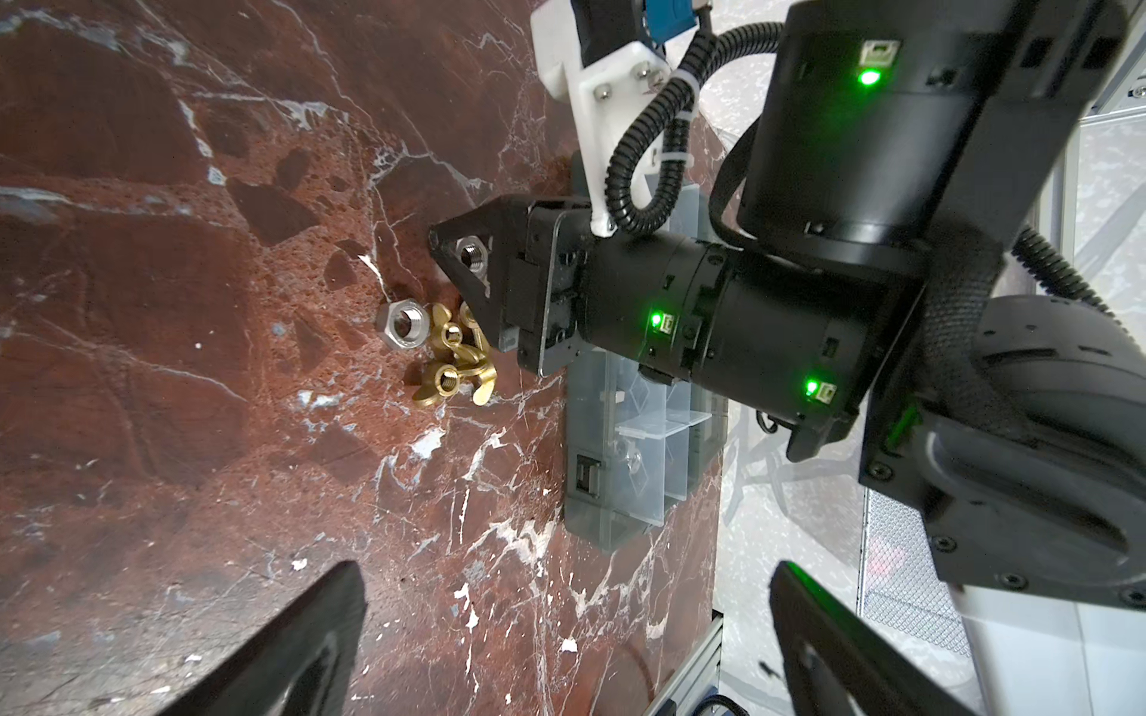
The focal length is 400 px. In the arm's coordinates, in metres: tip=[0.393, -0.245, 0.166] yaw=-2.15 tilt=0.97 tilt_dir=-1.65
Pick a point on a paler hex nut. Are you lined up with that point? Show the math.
Paler hex nut: at (403, 319)
Going straight down, the gripper lands at: (304, 462)
Offset right in the picture: about 0.049 m
Offset up in the picture: about 0.063 m
Picture right, in the arm's axes = (cos(yaw), sin(yaw)) = (cos(-2.15), sin(-2.15)) = (-0.547, -0.837)
Picture up, in the arm's axes = (-sin(yaw), cos(yaw)) = (0.837, -0.547)
Move = offset right * picture right + offset up * picture up = 0.049 * (-0.547, -0.837) + 0.063 * (0.837, -0.547) = (0.026, -0.075) m
New position = tip + move = (0.393, -0.245) + (0.026, -0.075) = (0.419, -0.320) m
Length of the move = sqrt(0.026^2 + (-0.075)^2) = 0.079 m
Lined up (within 0.02 m)? 0.079 >= 0.02, so no
